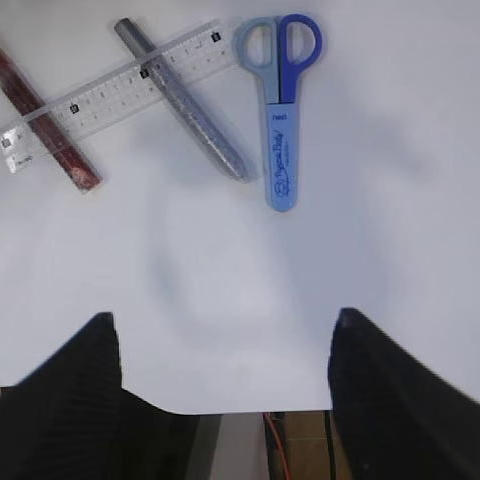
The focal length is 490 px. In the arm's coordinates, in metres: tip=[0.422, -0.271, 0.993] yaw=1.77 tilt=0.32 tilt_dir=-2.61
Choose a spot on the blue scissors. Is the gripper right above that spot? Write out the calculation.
Blue scissors: pixel (280, 110)
Where the gripper would land: (249, 220)
Offset right in the picture ≈ 0.019 m
Offset up in the picture ≈ 0.071 m
Picture right, in the arm's axes = (cos(yaw), sin(yaw)) = (cos(1.77), sin(1.77)) = (-0.198, 0.980)
Picture up, in the arm's axes = (-sin(yaw), cos(yaw)) = (-0.980, -0.198)
Move = offset right * picture right + offset up * picture up = 0.019 * (-0.198, 0.980) + 0.071 * (-0.980, -0.198) = (-0.073, 0.005) m
Goal = tip + move = (0.422, -0.271) + (-0.073, 0.005) = (0.349, -0.266) m
Length of the move = sqrt((-0.073)^2 + 0.005^2) = 0.073 m
Lined up (within 0.02 m)? 0.073 >= 0.02, so no
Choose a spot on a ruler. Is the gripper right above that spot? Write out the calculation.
Ruler: pixel (115, 95)
Where the gripper would land: (249, 220)
Offset right in the picture ≈ -0.085 m
Offset up in the picture ≈ 0.080 m
Picture right, in the arm's axes = (cos(yaw), sin(yaw)) = (cos(1.77), sin(1.77)) = (-0.198, 0.980)
Picture up, in the arm's axes = (-sin(yaw), cos(yaw)) = (-0.980, -0.198)
Move = offset right * picture right + offset up * picture up = -0.085 * (-0.198, 0.980) + 0.080 * (-0.980, -0.198) = (-0.062, -0.099) m
Goal = tip + move = (0.422, -0.271) + (-0.062, -0.099) = (0.360, -0.370) m
Length of the move = sqrt((-0.062)^2 + (-0.099)^2) = 0.117 m
Lined up (within 0.02 m)? 0.117 >= 0.02, so no
